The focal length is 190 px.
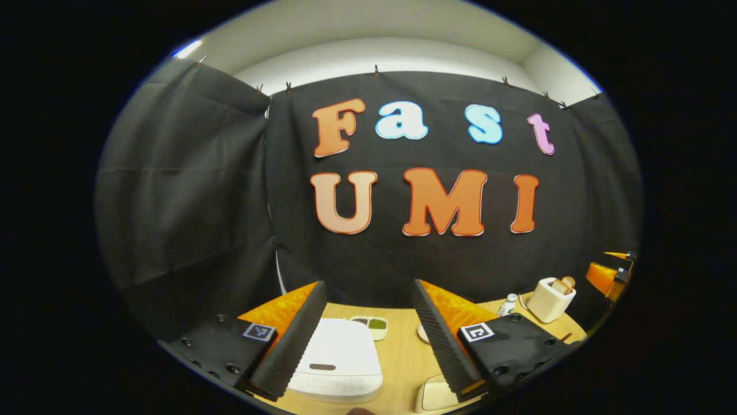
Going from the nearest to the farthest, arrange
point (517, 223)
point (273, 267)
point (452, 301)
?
point (452, 301)
point (517, 223)
point (273, 267)

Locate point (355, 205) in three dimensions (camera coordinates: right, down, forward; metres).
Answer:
(-0.059, -0.026, 0.837)

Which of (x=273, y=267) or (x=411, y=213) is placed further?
(x=273, y=267)

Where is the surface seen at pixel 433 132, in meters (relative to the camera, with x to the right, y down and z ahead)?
(0.290, -0.391, 0.717)

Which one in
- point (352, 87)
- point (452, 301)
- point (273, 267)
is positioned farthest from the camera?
point (273, 267)

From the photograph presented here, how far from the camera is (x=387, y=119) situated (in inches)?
30.07

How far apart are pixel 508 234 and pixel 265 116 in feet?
5.090

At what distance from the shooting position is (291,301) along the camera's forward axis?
10.9 centimetres

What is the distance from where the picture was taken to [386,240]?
81.5cm

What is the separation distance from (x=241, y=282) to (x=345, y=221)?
0.634 metres

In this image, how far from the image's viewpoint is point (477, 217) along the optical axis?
0.697 metres

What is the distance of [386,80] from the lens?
0.745 meters

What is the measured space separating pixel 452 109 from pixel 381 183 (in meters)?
0.537

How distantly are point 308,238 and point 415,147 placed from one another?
0.755 meters

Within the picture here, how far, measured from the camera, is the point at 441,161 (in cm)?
72.0

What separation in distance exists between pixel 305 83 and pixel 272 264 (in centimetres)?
130.5

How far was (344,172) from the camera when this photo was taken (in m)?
0.838

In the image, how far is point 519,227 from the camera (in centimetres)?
64.7

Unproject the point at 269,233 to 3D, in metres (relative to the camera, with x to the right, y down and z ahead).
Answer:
(-0.565, 0.151, 0.939)

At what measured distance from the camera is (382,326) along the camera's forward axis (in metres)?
0.588

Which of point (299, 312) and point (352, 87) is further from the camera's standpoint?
point (352, 87)

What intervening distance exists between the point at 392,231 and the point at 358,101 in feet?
2.476
